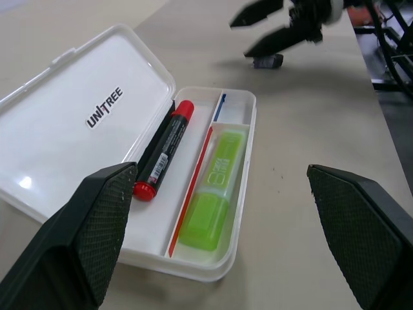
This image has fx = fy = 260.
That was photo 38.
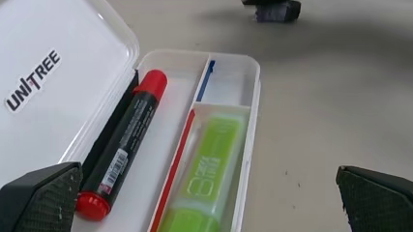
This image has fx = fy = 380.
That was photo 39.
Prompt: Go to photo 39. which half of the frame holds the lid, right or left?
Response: left

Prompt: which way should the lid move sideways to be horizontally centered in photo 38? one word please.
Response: right

